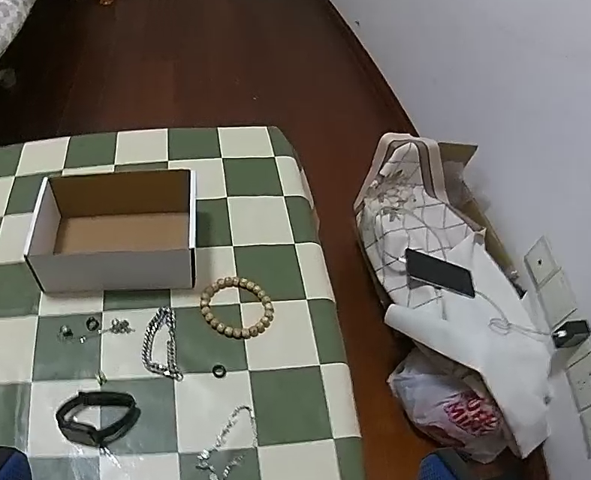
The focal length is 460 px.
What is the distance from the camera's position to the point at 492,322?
815 mm

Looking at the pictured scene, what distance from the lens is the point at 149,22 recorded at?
6.171 feet

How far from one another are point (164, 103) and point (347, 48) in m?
0.896

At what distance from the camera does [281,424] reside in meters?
0.429

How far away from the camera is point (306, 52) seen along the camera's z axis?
1842mm

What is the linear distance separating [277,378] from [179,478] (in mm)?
143

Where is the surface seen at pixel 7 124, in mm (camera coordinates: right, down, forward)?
(-953, -439, 1328)

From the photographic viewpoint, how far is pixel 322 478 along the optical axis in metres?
0.401

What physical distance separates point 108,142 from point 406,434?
0.798 metres

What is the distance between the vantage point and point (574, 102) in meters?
0.766

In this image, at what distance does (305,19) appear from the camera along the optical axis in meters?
2.081

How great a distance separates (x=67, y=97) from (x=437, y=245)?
1.303m

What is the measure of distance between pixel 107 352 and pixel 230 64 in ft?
4.856

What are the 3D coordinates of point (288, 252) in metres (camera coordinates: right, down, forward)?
(-0.008, 0.015, 0.567)

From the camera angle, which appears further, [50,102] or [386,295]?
[50,102]

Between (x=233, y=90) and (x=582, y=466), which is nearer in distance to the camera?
(x=582, y=466)

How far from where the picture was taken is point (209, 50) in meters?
1.743

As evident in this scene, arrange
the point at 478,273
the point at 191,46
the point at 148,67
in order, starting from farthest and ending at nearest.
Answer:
1. the point at 191,46
2. the point at 148,67
3. the point at 478,273

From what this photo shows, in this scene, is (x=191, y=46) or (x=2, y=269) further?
(x=191, y=46)

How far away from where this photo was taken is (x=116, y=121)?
138.2 cm

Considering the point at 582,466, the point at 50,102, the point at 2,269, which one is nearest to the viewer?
the point at 2,269

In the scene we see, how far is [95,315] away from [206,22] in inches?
71.75

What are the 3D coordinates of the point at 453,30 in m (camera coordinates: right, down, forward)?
(0.453, -0.594, 1.148)
